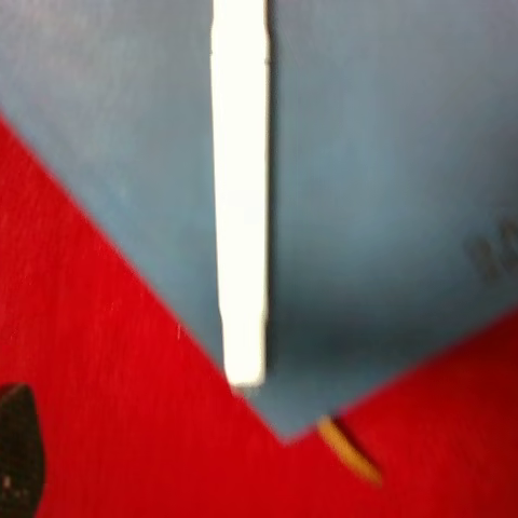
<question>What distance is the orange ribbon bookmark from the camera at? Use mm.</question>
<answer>269 mm.</answer>
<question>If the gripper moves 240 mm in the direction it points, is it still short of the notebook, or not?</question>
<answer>No.</answer>
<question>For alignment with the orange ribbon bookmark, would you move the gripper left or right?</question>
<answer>Right.</answer>
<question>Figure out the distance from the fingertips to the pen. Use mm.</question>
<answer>106 mm.</answer>
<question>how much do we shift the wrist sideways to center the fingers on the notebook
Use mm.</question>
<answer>Right 39 mm.</answer>
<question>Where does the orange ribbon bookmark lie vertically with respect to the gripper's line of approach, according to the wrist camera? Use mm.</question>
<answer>Down 101 mm.</answer>
